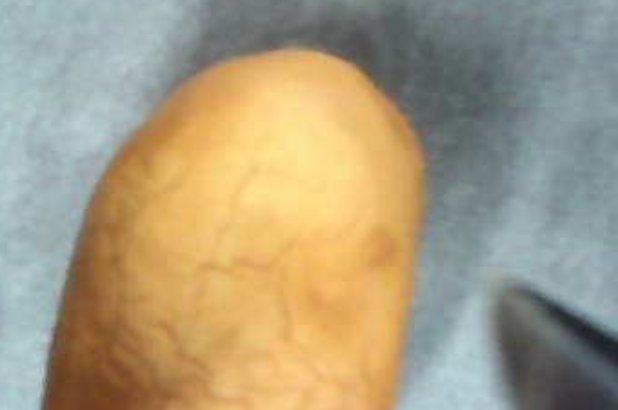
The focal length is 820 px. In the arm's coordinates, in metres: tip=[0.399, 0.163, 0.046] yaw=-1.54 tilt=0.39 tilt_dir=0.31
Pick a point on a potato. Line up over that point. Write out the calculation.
Potato: pixel (231, 318)
Going straight down, the gripper lands at: (253, 291)
Error right in the image ≈ -0.001 m
Error up in the image ≈ 0.001 m
Image right, in the arm's axes = (cos(yaw), sin(yaw)) = (cos(-1.54), sin(-1.54)) = (0.031, -1.000)
Image up, in the arm's axes = (-sin(yaw), cos(yaw)) = (1.000, 0.031)
Move = error right × image right + error up × image up = -0.001 × (0.031, -1.000) + 0.001 × (1.000, 0.031) = (0.001, 0.001) m
Goal = tip + move = (0.399, 0.163) + (0.001, 0.001) = (0.400, 0.164) m
Length of the move = √(0.001² + 0.001²) = 0.001 m
Lined up before moving (within 0.02 m)? 0.001 < 0.02, so yes
